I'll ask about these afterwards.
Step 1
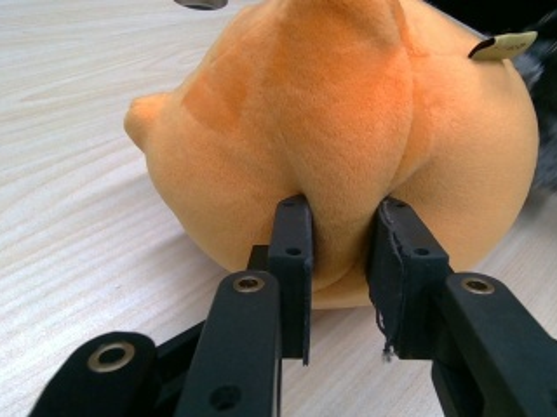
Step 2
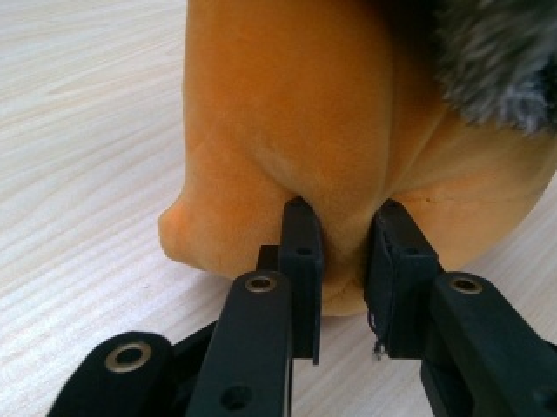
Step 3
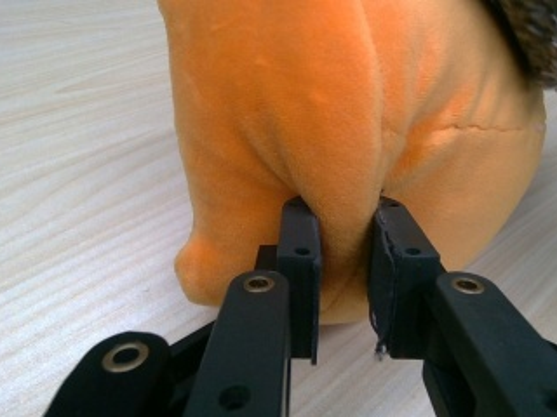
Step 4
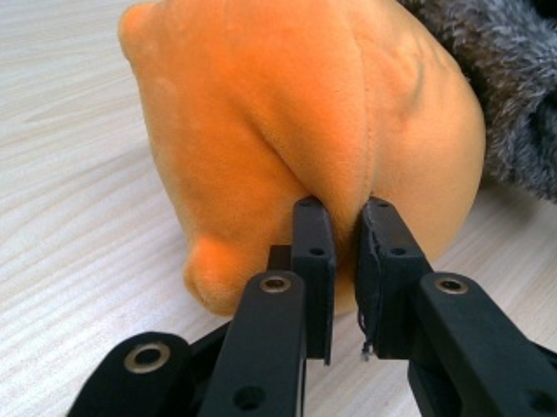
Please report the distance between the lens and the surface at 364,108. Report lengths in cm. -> 10.4 centimeters.
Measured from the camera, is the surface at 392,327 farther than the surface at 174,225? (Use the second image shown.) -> No.
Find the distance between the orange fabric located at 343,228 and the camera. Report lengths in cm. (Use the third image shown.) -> 9.0 centimeters.
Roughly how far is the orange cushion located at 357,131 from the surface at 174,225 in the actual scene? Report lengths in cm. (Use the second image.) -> 6.7 centimeters.
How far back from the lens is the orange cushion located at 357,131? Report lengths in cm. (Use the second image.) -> 9.7 centimeters.
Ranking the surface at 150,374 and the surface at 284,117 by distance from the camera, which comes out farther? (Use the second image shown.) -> The surface at 284,117.
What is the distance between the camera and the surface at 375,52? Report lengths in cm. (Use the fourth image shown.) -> 10.7 centimeters.
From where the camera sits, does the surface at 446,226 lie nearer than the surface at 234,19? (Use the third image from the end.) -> No.
